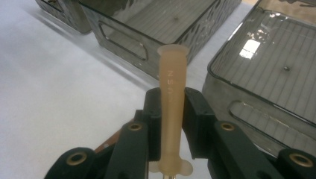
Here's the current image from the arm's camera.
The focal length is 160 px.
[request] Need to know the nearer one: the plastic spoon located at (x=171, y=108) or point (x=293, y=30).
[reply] The plastic spoon located at (x=171, y=108) sits closer.
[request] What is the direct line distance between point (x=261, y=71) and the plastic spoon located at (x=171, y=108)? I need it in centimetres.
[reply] About 21.0 cm, straight-line.
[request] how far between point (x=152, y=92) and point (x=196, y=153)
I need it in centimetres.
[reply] That's roughly 3.9 cm.
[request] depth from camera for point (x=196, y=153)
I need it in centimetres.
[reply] The depth is 7.6 cm.
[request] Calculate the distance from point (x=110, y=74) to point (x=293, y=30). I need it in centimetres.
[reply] roughly 31.4 cm
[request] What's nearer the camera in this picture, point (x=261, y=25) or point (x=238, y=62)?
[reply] Point (x=238, y=62) sits closer.
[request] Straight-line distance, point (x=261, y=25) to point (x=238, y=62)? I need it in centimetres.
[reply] Around 10.3 cm, point to point.
